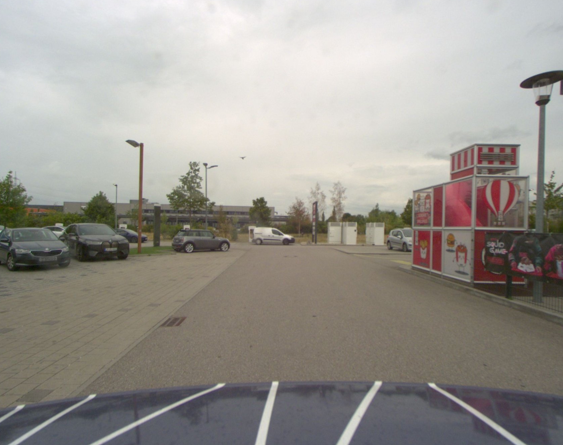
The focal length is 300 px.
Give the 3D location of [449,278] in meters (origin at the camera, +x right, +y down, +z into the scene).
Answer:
(4.24, 1.42, 7.79)

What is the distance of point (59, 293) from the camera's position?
7.44 meters

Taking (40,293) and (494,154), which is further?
(494,154)

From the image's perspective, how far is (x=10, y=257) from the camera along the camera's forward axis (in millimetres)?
10147

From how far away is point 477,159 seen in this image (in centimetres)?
871

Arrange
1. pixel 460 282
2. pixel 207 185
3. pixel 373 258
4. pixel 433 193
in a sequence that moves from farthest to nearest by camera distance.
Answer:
1. pixel 207 185
2. pixel 373 258
3. pixel 433 193
4. pixel 460 282

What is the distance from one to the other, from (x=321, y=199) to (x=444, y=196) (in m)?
44.1

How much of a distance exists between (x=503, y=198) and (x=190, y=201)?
17.4 m

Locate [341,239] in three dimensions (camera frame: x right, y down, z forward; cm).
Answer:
(644, 181, 3282)

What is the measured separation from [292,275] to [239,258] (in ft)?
21.5

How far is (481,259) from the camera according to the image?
6.88 meters

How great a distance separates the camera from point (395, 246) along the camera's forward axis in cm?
2082

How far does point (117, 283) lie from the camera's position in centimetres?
887

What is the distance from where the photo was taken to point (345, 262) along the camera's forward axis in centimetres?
1419

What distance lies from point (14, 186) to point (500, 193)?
27741mm

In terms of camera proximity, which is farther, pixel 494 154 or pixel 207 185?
pixel 207 185

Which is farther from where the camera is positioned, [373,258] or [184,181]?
[184,181]

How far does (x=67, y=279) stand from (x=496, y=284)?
1174 centimetres

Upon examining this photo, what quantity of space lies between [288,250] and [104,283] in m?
13.5

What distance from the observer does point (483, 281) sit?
22.4 feet

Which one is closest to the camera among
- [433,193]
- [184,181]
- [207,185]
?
[433,193]

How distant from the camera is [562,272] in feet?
15.3

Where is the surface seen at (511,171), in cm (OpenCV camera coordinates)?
(641, -141, 867)
